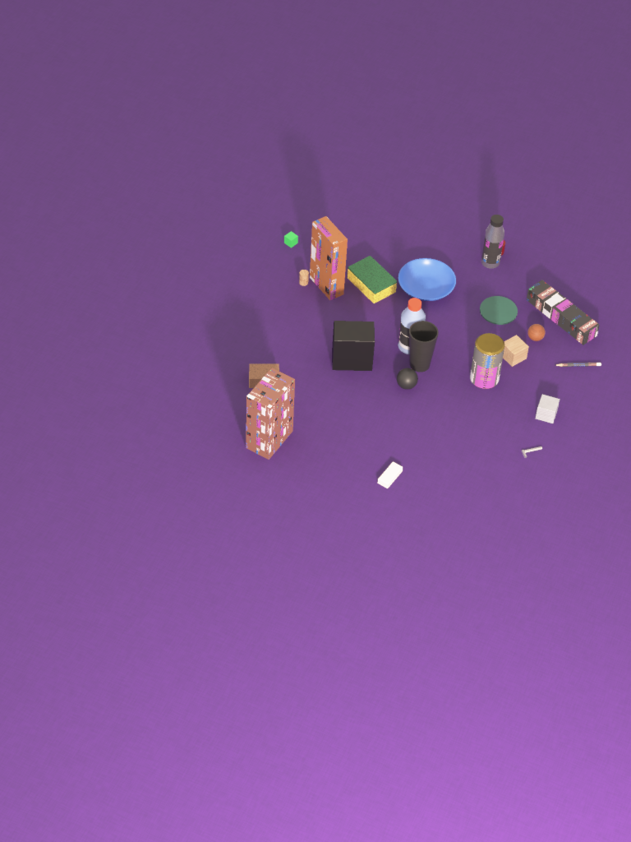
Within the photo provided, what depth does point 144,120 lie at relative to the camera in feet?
15.301

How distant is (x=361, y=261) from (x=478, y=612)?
0.992m

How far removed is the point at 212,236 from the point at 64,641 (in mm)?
1193

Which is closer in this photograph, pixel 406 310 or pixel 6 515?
pixel 6 515

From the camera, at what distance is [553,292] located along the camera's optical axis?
168.03 inches

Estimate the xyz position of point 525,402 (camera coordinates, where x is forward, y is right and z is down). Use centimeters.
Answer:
(409.9, 47.3, -4.2)

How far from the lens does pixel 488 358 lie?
4038 millimetres

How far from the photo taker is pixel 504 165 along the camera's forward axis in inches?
181.25

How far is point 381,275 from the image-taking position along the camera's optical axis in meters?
4.285

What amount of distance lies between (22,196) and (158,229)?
0.355 meters

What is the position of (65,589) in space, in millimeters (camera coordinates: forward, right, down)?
(3730, -513, 344)

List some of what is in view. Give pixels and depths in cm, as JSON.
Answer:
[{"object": "ball", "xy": [536, 332], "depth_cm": 419.1}, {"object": "bowl", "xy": [426, 279], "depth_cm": 433.1}]

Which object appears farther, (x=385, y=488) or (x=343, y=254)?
(x=343, y=254)

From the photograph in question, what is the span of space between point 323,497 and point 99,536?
48.4cm

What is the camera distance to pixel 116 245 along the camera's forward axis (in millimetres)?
4371

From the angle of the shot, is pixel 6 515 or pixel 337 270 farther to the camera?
pixel 337 270

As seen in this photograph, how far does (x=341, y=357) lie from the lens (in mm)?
4105

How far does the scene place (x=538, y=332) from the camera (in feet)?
13.751
